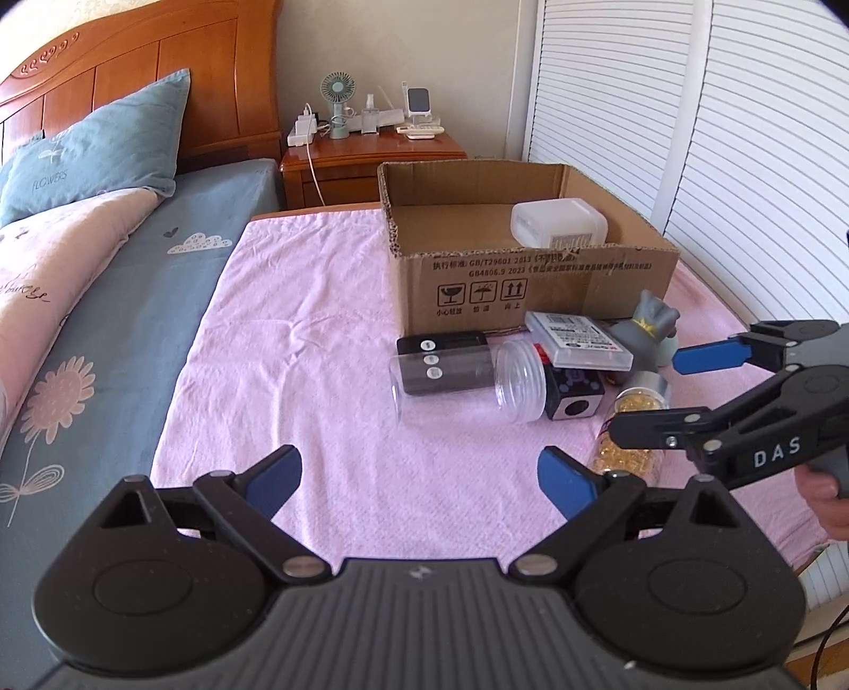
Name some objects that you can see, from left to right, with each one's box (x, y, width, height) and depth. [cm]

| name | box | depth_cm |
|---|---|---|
| wooden nightstand | [280, 128, 187, 82] | 89.3 |
| white power strip | [287, 110, 30, 36] | 95.3 |
| white power strip | [346, 109, 58, 23] | 105.9 |
| cardboard box | [378, 160, 301, 175] | 26.5 |
| black box | [396, 331, 99, 64] | 28.2 |
| white plastic container | [511, 198, 97, 51] | 34.9 |
| clear plastic case | [525, 312, 108, 60] | 23.9 |
| glass spice bottle | [590, 372, 81, 114] | 22.4 |
| gray figurine | [606, 290, 74, 95] | 25.6 |

